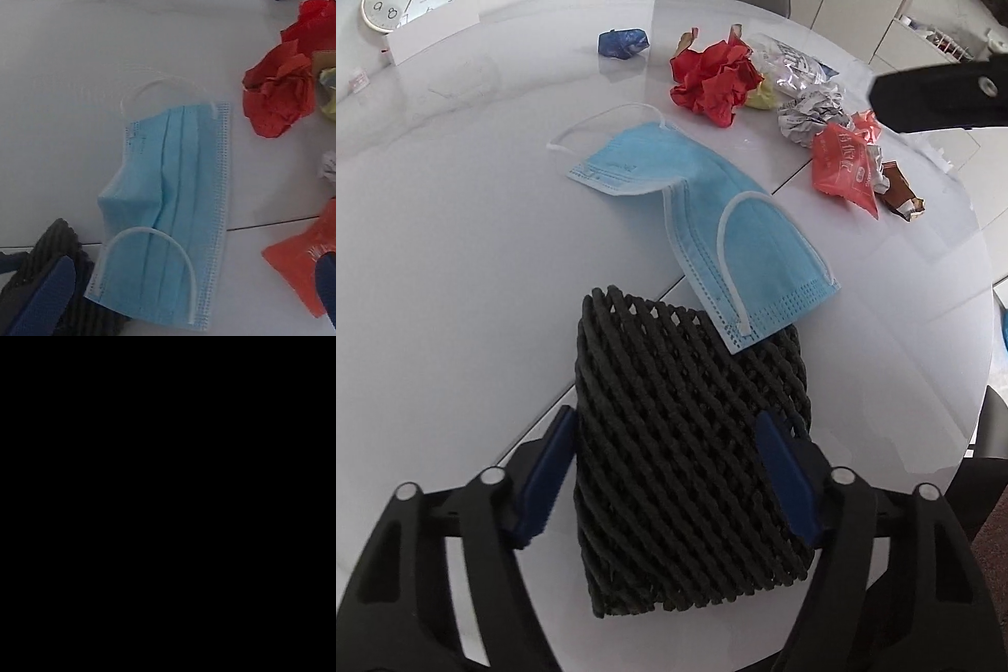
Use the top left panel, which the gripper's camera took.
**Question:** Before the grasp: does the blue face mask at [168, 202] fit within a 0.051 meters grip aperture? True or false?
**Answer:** false

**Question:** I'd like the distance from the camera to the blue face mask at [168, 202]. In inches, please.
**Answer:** 7.8

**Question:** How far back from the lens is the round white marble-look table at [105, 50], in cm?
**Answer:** 29.4

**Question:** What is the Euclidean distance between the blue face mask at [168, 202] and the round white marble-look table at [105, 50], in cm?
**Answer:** 19.0

